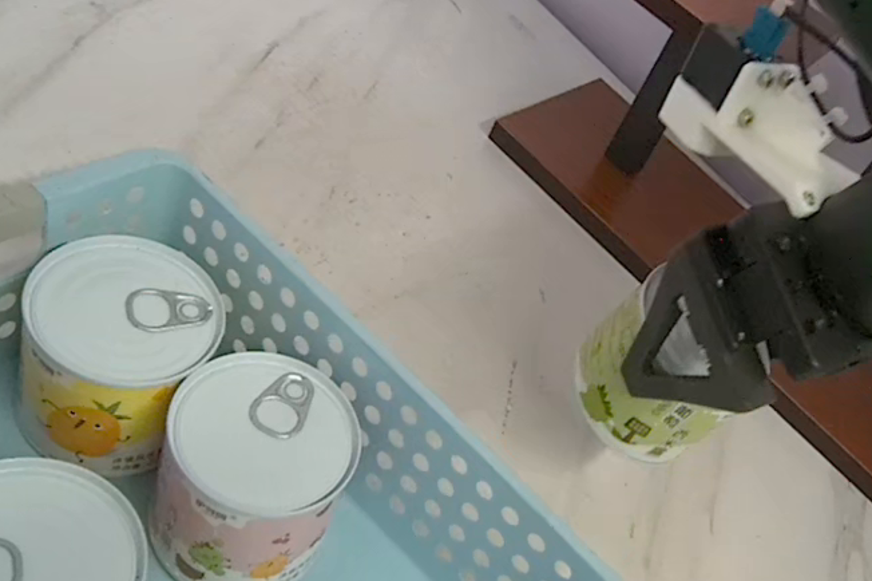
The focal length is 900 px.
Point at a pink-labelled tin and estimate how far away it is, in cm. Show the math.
Location: (256, 469)
Endpoints: (164, 456), (337, 496)
Span in the image = √((337 − 164)² + (496 − 456)²) = 178 px
Real span ≈ 6.5 cm
Distance = focal length × real span ÷ span in the image = 900 × 6.5 ÷ 178 = 32.9 cm
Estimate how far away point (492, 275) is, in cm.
58.0
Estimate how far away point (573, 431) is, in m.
0.523
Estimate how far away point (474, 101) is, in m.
0.693
